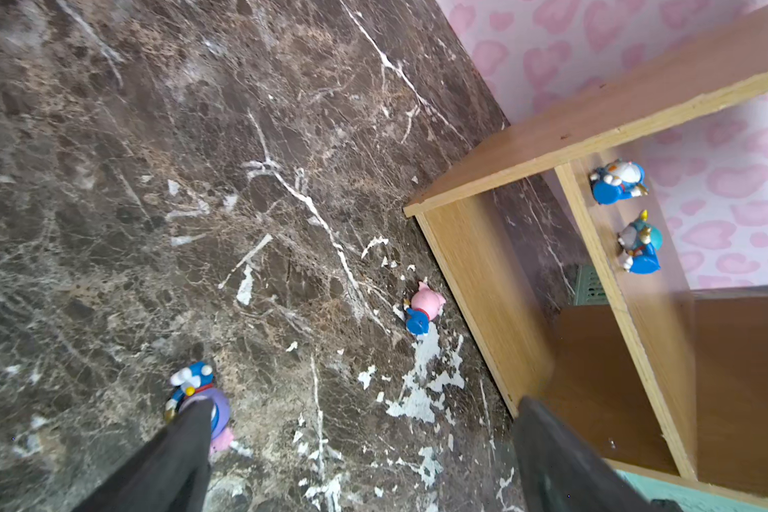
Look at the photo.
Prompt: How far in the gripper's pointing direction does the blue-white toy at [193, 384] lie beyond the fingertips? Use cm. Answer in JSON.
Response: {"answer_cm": 8.4}

